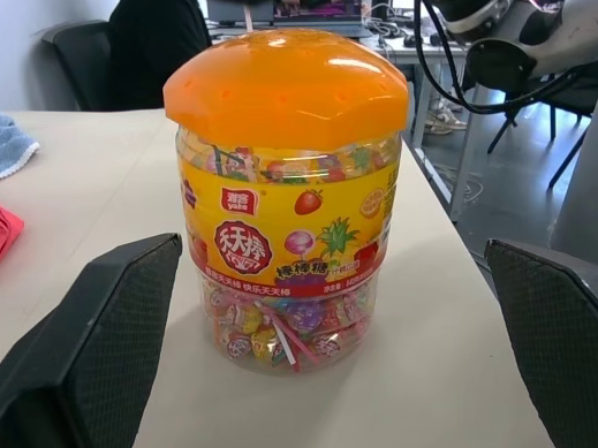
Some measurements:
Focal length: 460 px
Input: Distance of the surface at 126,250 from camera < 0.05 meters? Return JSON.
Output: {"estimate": false}
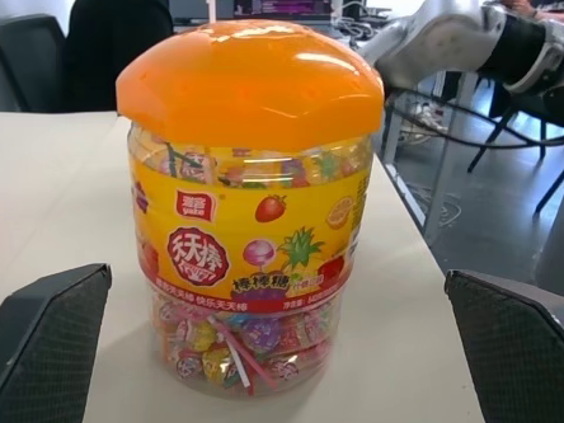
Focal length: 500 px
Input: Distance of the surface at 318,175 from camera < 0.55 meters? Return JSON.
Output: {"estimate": true}
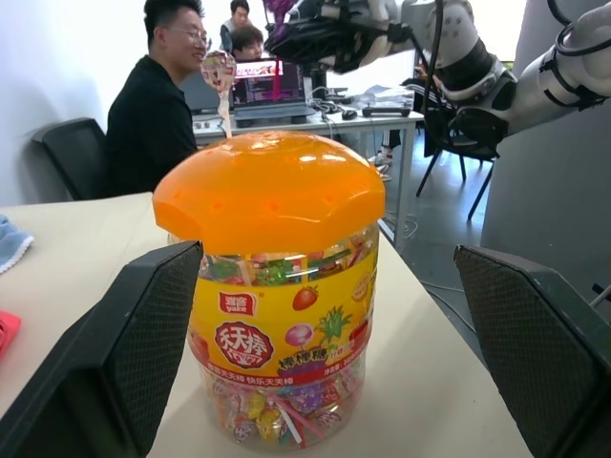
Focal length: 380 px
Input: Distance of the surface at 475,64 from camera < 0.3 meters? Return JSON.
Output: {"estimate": false}
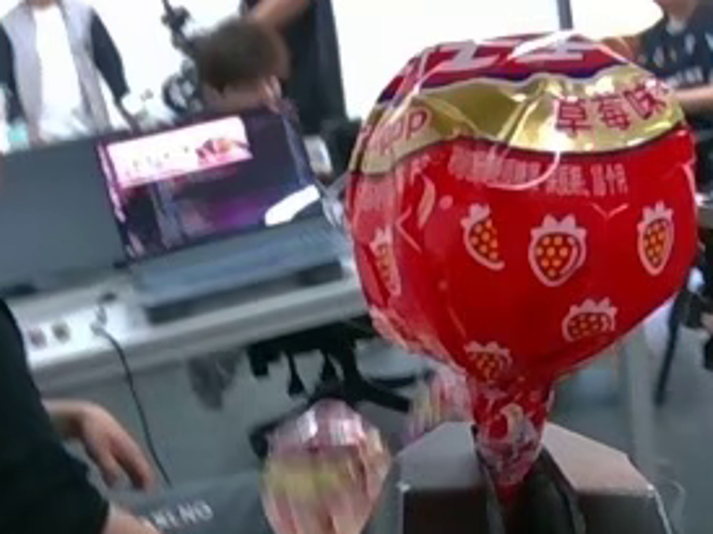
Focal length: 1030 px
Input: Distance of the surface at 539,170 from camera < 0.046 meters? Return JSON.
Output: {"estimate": false}
